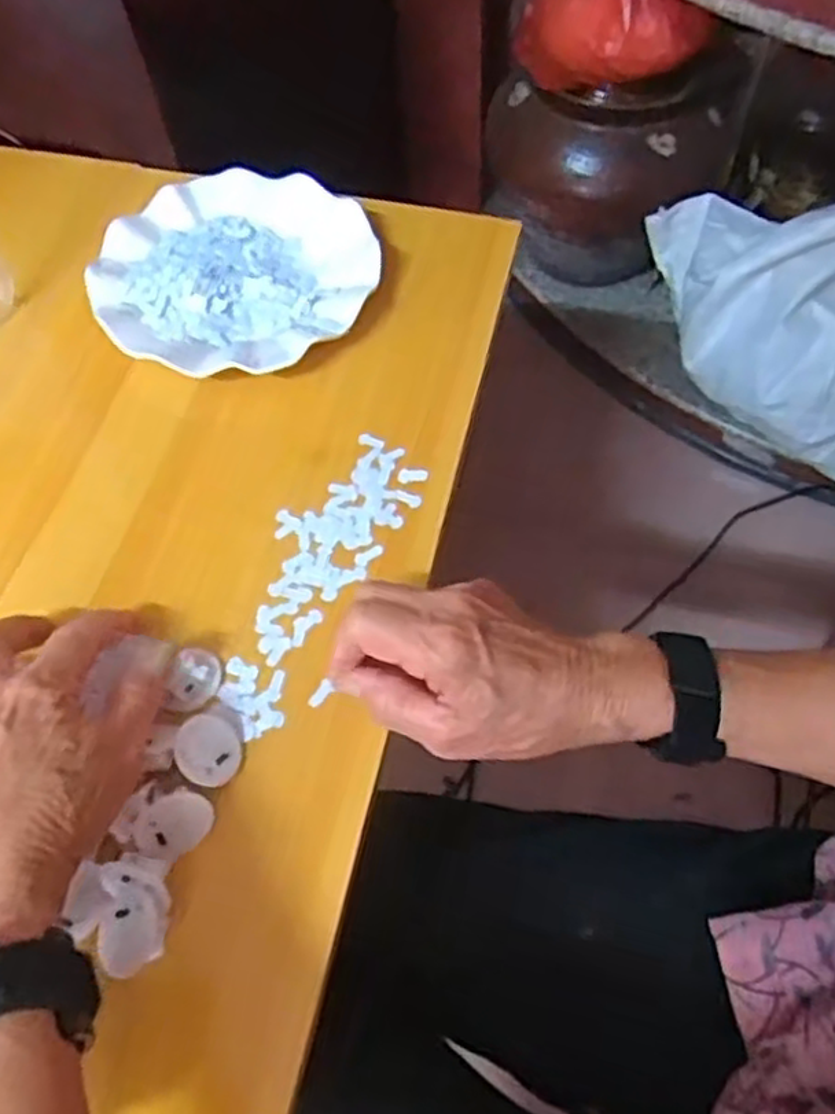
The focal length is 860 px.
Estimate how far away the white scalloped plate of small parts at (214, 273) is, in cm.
57.6
